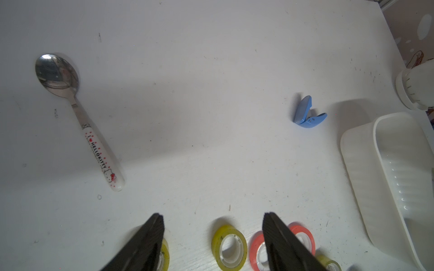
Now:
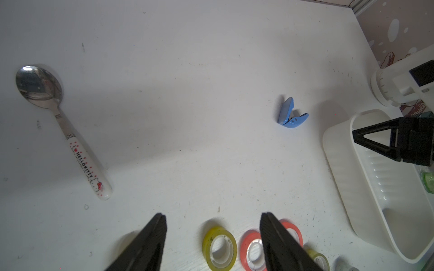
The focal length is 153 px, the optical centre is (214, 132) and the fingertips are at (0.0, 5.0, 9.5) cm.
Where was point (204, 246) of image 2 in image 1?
[214, 244]
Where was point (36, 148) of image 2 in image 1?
[53, 136]
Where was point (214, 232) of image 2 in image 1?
[224, 231]
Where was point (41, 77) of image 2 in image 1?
[59, 66]
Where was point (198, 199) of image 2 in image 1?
[209, 196]
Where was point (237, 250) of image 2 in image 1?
[247, 251]
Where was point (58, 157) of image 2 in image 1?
[73, 146]
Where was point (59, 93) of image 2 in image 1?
[76, 82]
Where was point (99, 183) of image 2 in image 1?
[112, 174]
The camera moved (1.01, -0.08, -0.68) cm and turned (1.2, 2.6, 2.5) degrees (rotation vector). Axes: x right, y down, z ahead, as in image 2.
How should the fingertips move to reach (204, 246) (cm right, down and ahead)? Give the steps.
Match in image 1: (214, 244)
Lens distortion: small
Corrected for the turn = (214, 244) rotated by (-1.2, -2.6, -2.5) degrees = (212, 249)
Disparity in x = 212 - 204 = 8 px, too small to triangulate
Estimated depth ~ 20.3 cm
Right of the camera ~ -1.3 cm
Down from the camera ~ 14.2 cm
From the fingertips = (right, down, depth) - fingertips = (-1.3, 14.2, 20.3) - (0.0, 5.0, 9.5) = (-1.3, 9.2, 10.8) cm
Would the fingertips close on that exact spot? no
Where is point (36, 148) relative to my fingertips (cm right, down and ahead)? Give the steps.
Match in image 1: (53, 136)
Lens distortion: small
Corrected for the turn = (53, 136) rotated by (-1.2, -2.6, -2.5) degrees = (38, 147)
Disparity in x = 38 - 36 = 2 px, too small to triangulate
Estimated depth ~ 17.9 cm
Right of the camera ~ -21.0 cm
Down from the camera ~ 1.8 cm
From the fingertips = (right, down, depth) - fingertips = (-21.0, 1.8, 17.9) - (0.0, 5.0, 9.5) = (-21.0, -3.2, 8.4) cm
Would the fingertips close on that exact spot? no
